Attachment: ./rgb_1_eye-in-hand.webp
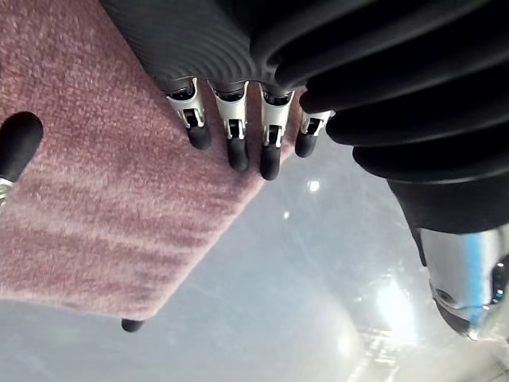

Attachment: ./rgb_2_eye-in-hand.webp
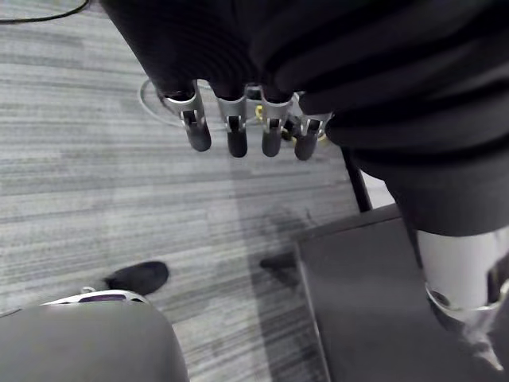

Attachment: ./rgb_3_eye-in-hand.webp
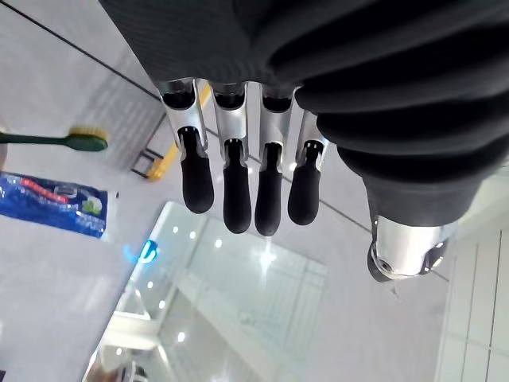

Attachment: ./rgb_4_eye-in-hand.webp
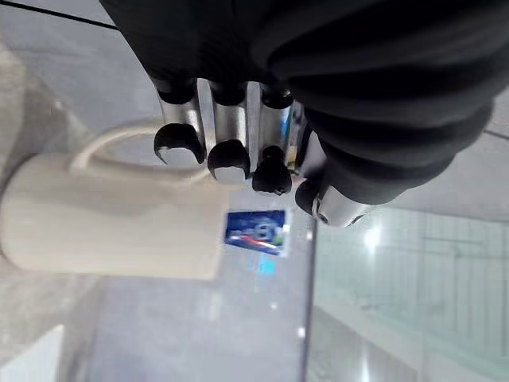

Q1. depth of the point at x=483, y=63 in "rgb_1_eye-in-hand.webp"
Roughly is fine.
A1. about 39mm

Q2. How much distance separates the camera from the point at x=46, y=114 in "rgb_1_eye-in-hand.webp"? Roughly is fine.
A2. about 114mm

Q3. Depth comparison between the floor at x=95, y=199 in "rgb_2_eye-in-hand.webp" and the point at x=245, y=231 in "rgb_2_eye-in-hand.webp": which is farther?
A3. the point at x=245, y=231 in "rgb_2_eye-in-hand.webp"

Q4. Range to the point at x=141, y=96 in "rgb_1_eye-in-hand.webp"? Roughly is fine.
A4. about 122mm

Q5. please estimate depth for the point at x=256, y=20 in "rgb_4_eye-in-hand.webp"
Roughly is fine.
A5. about 50mm

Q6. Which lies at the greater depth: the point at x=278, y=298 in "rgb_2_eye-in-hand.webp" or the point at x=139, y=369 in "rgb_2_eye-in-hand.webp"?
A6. the point at x=278, y=298 in "rgb_2_eye-in-hand.webp"

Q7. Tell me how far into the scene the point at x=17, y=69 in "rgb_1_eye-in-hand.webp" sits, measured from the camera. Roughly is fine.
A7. about 110mm

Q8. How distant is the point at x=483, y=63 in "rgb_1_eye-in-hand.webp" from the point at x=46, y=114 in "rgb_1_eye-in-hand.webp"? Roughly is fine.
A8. about 160mm

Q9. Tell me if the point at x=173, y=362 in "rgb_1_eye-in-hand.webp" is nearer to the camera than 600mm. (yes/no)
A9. yes

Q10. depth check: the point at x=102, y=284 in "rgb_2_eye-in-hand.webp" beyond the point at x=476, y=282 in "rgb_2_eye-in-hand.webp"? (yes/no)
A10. yes

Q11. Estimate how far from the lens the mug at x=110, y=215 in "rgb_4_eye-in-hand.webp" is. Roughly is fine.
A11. about 121mm

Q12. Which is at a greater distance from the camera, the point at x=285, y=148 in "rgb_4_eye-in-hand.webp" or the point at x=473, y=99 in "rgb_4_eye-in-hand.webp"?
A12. the point at x=285, y=148 in "rgb_4_eye-in-hand.webp"

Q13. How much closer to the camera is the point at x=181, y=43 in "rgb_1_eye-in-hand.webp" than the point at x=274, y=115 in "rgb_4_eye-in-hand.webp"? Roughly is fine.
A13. 25mm

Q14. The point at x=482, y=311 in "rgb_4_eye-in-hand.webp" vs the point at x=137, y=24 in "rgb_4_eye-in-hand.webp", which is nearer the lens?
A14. the point at x=137, y=24 in "rgb_4_eye-in-hand.webp"

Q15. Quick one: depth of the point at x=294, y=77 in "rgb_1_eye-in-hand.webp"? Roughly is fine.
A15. about 62mm

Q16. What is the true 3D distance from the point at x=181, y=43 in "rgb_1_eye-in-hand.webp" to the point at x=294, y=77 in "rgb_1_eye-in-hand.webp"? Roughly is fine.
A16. about 43mm

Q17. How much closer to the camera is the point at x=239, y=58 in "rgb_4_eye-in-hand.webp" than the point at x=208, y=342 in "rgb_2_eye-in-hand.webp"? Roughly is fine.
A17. 477mm

